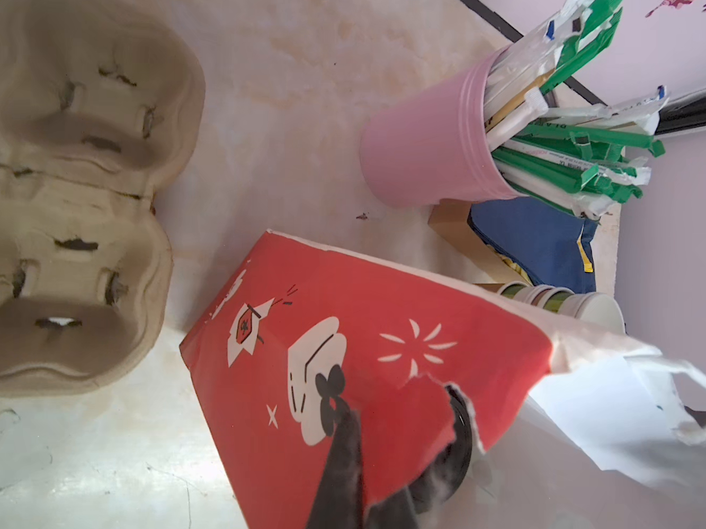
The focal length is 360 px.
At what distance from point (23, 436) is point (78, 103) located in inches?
8.28

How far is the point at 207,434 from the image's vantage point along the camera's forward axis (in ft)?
1.020

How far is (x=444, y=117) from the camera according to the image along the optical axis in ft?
0.871

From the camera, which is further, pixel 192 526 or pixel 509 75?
pixel 192 526

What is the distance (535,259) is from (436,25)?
0.967 ft

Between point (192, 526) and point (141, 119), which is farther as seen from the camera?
point (192, 526)

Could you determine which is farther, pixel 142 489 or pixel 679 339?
pixel 679 339

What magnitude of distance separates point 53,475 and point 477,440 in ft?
1.009

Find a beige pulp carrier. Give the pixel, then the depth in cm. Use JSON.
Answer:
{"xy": [54, 191], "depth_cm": 19.6}

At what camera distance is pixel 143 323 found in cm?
22.4

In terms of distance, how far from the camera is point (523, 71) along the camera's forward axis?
0.204 metres

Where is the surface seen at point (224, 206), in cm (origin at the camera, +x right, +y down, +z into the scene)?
(-11.0, -4.8, 30.4)

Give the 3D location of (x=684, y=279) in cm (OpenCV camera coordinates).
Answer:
(60.3, 2.3, 63.9)

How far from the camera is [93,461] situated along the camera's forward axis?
10.74 inches

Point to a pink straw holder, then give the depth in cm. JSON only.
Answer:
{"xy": [435, 148], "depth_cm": 27.9}

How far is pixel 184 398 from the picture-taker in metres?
0.300

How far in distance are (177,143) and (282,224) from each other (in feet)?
0.397

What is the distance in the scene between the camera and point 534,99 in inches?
7.36

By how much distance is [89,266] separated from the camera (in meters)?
0.237
